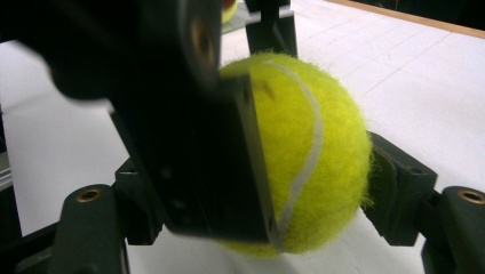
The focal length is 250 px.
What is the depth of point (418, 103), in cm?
22.1
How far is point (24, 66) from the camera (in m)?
0.29
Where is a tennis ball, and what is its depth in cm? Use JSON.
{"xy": [316, 139], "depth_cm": 5.2}
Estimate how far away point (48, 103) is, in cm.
23.3
